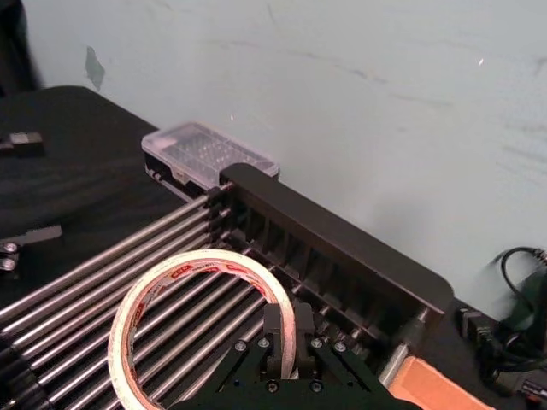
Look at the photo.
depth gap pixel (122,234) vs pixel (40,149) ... 4.7 inches
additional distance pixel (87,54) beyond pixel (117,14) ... 4.4 inches
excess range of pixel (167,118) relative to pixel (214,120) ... 2.9 inches
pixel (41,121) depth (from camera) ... 21.2 inches
